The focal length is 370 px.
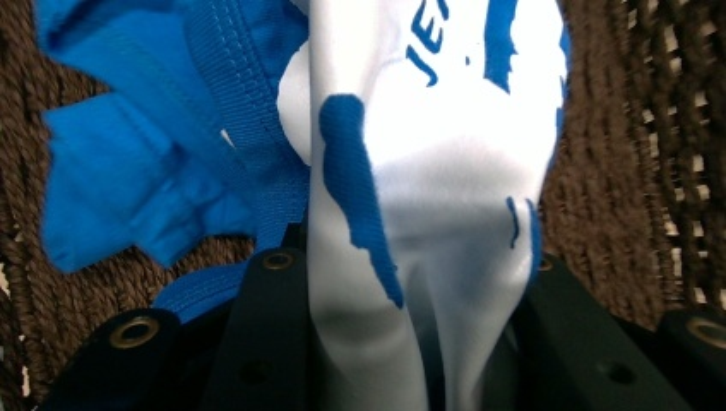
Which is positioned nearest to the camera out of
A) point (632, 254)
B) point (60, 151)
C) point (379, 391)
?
point (379, 391)

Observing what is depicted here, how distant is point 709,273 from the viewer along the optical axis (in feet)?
0.454

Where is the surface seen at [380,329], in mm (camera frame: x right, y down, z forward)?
(3, 21, 64)

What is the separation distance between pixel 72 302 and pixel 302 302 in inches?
4.75

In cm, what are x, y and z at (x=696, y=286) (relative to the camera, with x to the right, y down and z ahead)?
(13.1, 3.2, 14.5)

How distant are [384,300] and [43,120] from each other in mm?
148

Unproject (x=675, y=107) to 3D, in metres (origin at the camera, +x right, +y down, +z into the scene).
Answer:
(0.119, -0.038, 0.140)

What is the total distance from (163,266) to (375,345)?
0.326 feet

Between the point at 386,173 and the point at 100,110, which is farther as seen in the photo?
the point at 100,110

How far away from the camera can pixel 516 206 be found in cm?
6.7

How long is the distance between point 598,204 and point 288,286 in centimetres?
14.1

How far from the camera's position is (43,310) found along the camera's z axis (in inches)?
5.37

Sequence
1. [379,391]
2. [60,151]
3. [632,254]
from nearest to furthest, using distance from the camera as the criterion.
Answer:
[379,391]
[60,151]
[632,254]

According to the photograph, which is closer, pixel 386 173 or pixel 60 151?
pixel 386 173

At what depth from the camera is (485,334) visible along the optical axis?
0.066m

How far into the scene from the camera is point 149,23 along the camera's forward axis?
0.367 ft

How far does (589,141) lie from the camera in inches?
6.06

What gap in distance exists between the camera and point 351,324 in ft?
0.212

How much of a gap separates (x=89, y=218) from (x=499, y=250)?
0.395ft

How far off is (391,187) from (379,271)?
0.016 m

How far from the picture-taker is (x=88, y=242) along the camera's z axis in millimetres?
117

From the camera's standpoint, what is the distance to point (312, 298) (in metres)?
0.069
